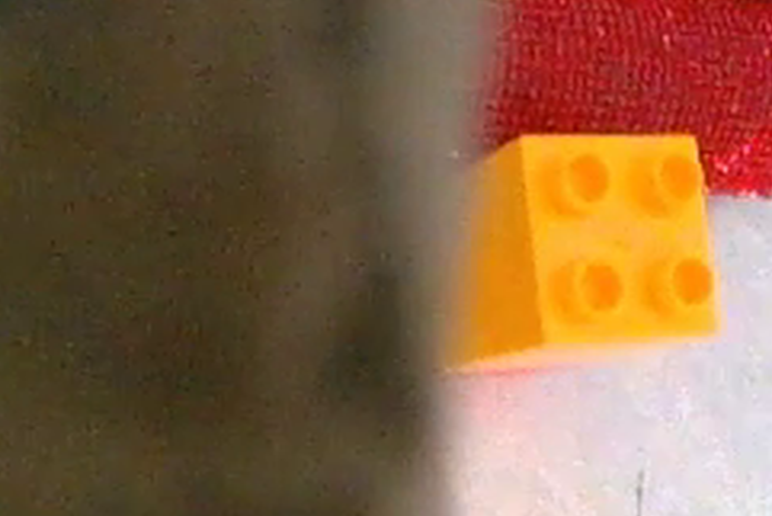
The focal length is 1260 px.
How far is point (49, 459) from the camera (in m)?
0.17
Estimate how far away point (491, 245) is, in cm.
19.6
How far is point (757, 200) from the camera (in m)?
0.27
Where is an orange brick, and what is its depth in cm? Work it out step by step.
Position in the image: (594, 225)
Edge pixels: (473, 255), (709, 235)
Apparent size = sqrt((709 - 473)^2 + (255 - 235)^2) = 237 px
Physical size: about 3.6 cm
Depth = focal length * physical size / apparent size = 1260 * 3.6 / 237 = 19.1 cm
